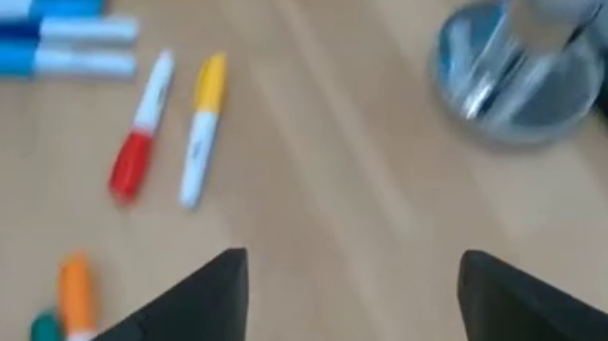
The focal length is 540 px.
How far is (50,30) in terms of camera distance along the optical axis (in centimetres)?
29.3

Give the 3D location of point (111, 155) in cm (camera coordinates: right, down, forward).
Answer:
(-10.0, -0.8, 27.9)

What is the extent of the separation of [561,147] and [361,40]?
13.8cm

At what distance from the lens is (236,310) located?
9.3 cm

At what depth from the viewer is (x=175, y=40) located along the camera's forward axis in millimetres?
316

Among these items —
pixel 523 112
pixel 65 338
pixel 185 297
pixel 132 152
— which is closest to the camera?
pixel 185 297

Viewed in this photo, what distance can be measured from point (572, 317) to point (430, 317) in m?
0.20

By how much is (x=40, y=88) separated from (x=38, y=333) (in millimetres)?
133

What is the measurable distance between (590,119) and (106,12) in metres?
0.30

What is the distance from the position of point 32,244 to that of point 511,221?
250 mm

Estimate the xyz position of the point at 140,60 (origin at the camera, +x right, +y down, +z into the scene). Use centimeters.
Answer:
(-9.2, -6.2, 30.6)

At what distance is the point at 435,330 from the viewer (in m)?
0.27

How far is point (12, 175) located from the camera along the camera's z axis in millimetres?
266

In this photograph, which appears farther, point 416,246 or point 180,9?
point 180,9

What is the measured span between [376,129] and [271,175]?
6.9 centimetres

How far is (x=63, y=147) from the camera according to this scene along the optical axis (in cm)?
27.7

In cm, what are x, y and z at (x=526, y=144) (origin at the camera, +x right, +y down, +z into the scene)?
(13.3, -1.6, 32.2)

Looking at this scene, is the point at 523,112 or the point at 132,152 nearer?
the point at 132,152

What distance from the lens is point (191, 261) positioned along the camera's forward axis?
0.860 feet

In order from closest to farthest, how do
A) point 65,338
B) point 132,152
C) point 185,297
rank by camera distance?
point 185,297 → point 65,338 → point 132,152

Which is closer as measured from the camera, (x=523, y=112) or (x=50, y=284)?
(x=50, y=284)

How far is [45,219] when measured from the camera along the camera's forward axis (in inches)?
10.22

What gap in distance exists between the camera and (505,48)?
0.971ft
